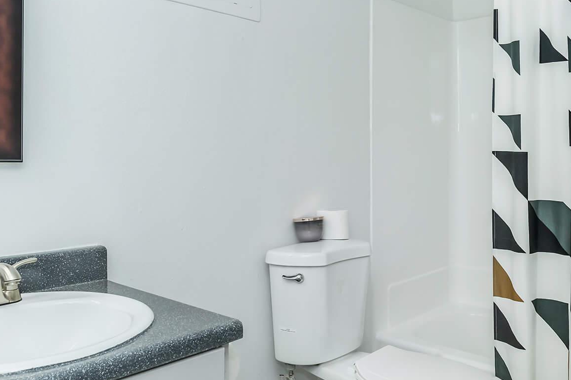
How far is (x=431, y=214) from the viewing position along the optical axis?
2954mm

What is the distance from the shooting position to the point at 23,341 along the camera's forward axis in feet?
3.99

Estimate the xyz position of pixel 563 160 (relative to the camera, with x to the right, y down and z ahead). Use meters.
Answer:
(0.89, -0.09, 1.85)

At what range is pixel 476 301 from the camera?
3.06 m

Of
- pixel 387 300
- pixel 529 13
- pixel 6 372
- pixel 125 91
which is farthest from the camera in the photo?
pixel 387 300

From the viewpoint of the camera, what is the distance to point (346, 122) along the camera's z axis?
238cm

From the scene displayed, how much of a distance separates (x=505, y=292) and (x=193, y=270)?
105 cm

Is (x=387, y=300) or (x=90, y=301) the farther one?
(x=387, y=300)

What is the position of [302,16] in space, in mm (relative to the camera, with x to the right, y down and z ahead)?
(64, -654, 2165)

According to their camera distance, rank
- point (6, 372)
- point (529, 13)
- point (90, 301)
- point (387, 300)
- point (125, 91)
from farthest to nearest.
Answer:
point (387, 300) → point (529, 13) → point (125, 91) → point (90, 301) → point (6, 372)

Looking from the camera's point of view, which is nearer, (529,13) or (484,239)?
(529,13)

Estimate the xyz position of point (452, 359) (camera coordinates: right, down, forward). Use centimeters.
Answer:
(61, 62, 212)

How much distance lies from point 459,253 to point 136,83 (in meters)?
2.11

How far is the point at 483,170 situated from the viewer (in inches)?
119

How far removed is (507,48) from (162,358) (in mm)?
1552

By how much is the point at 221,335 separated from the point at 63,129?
2.39 ft

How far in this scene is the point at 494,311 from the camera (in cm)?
201

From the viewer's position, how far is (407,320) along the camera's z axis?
8.93 ft

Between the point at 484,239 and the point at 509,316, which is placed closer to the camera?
the point at 509,316

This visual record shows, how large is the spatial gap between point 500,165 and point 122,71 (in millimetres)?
1269

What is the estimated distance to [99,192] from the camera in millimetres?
1561

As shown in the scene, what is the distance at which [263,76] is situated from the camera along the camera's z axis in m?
2.02

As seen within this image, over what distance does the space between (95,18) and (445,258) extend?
2211mm
